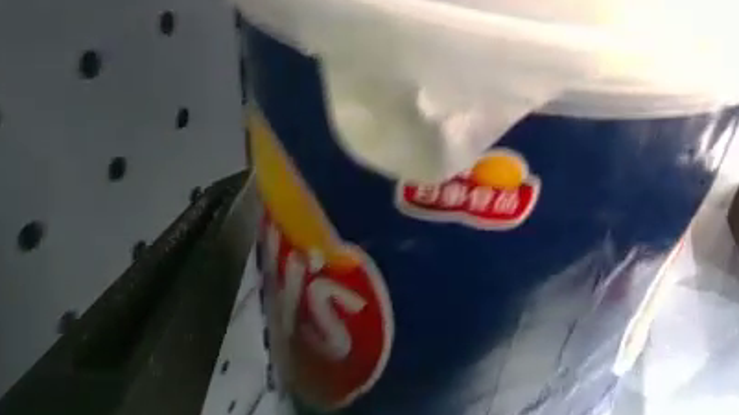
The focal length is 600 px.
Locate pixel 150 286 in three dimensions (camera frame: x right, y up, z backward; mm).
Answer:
(-33, -12, -95)

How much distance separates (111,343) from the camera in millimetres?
87

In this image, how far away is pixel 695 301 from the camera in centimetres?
28.6

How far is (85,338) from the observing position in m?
0.085

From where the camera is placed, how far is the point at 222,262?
10.9 cm

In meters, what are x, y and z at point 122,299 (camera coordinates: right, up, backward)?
(-0.035, -0.013, -0.091)

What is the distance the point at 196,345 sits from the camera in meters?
0.098

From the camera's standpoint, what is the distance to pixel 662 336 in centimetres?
26.5

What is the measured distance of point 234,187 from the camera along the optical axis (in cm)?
11.9

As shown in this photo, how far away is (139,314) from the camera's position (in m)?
0.092

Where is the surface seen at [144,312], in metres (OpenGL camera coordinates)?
(-0.033, -0.016, -0.093)

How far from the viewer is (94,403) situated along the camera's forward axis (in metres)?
0.076
